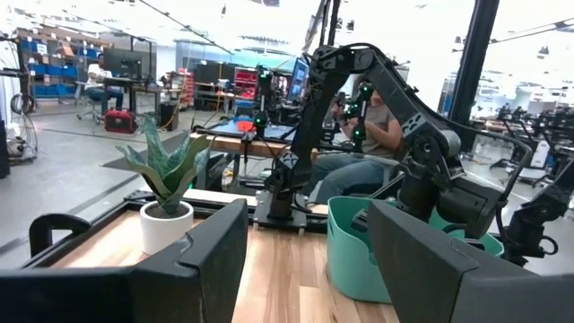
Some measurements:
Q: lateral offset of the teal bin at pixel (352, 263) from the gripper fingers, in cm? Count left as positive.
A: -9.0
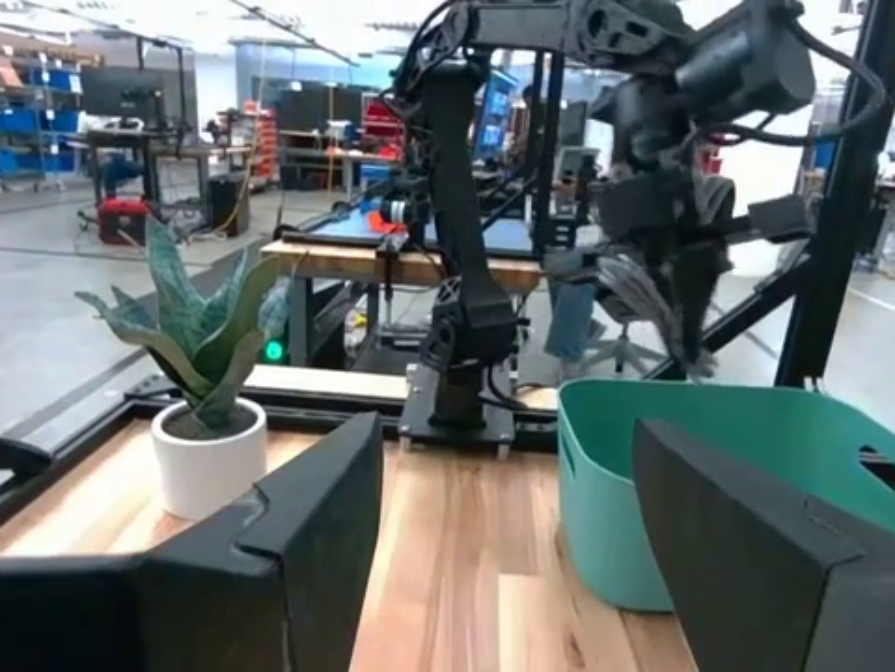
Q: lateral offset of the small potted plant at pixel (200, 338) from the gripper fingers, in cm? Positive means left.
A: +22.9
